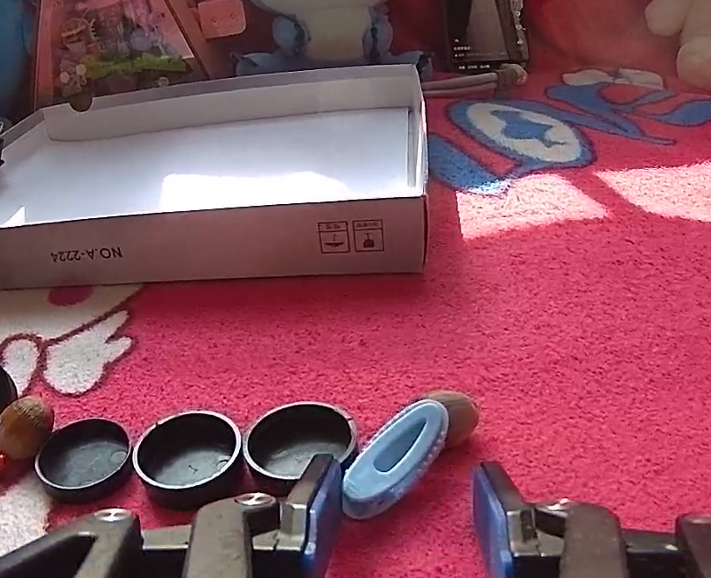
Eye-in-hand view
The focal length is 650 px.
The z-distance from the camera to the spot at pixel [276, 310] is 25.9 centimeters.
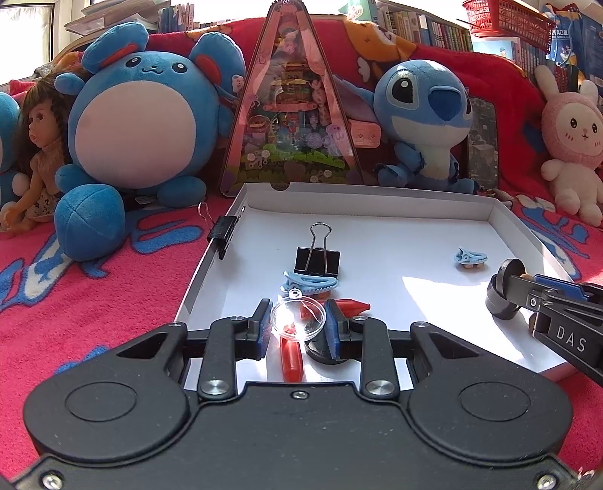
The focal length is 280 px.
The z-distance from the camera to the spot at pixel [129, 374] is 5.7 centimeters.
